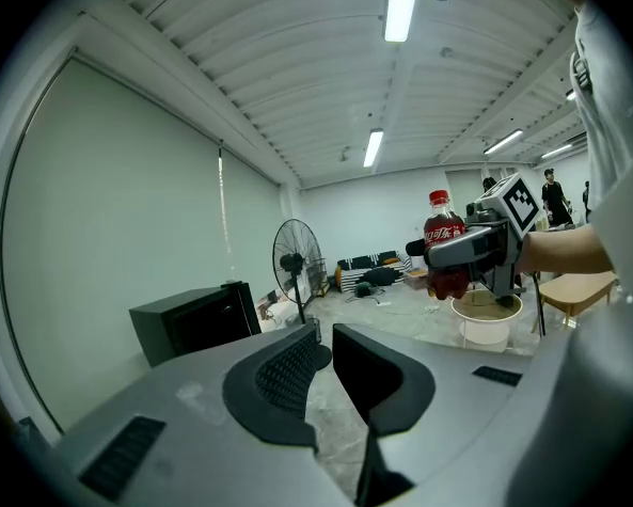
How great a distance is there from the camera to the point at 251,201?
2.076m

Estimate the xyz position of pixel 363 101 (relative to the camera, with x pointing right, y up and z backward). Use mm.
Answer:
(577, 1878, -1485)

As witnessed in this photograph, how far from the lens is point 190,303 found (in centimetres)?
44.0

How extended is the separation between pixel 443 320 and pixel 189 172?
9.670 ft

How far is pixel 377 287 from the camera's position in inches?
124.84

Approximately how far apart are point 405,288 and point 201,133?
372.5 cm

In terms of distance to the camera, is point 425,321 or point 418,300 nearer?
point 425,321

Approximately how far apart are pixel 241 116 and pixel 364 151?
91.19 inches

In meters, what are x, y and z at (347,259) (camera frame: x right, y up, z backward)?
(0.774, -0.164, -3.986)

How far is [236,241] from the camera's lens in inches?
66.26

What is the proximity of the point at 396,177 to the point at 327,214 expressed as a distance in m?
2.031

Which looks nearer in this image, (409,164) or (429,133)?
(429,133)

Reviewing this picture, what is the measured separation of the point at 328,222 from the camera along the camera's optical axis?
13.086 feet

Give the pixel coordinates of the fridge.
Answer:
(190,320)

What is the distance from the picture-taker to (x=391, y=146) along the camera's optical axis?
267.8cm

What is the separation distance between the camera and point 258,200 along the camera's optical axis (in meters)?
2.276

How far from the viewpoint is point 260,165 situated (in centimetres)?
229.4

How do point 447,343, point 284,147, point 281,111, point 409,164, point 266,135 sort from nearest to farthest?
point 447,343
point 281,111
point 266,135
point 284,147
point 409,164
